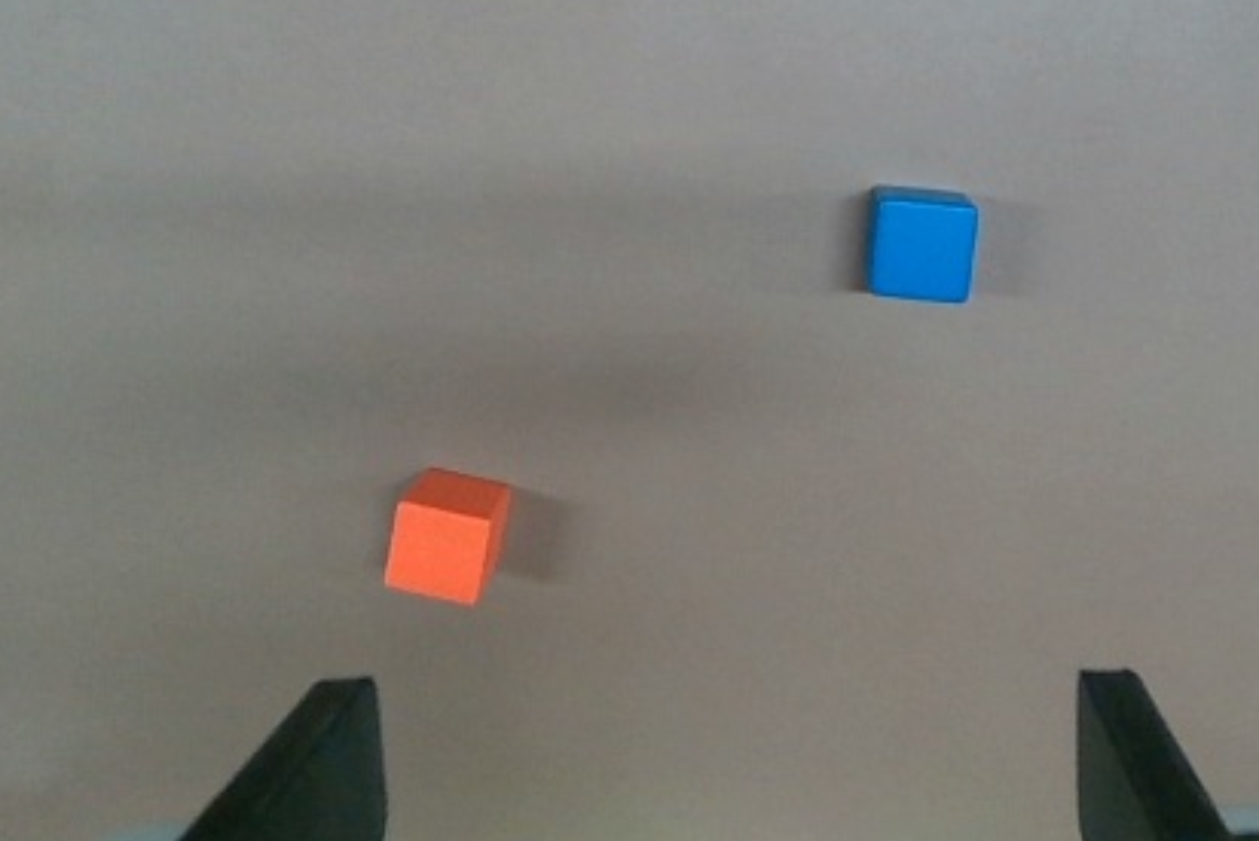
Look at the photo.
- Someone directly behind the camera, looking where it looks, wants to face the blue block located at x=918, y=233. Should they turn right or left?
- Right
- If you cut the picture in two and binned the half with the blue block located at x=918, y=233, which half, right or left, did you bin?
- Right
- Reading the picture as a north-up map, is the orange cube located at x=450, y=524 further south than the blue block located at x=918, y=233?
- Yes
